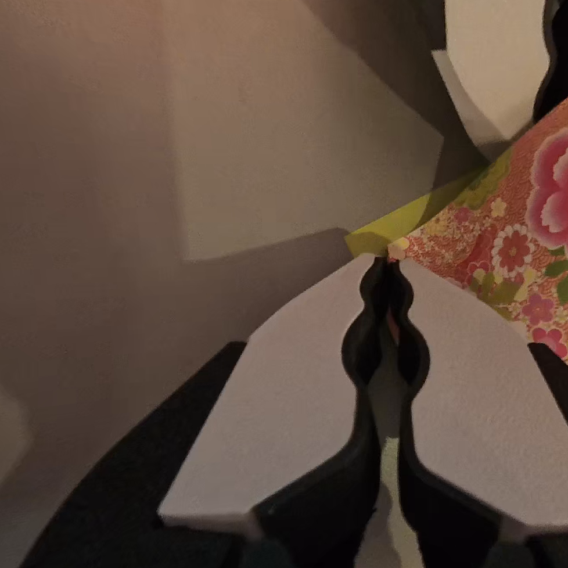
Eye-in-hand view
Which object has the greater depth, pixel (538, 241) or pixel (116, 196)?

pixel (116, 196)

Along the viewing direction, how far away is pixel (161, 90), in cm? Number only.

13.9

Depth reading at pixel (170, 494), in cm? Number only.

7.0

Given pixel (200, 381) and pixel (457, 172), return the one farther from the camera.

pixel (457, 172)

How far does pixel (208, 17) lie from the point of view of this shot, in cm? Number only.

13.7

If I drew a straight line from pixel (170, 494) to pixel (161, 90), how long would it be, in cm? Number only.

10.8

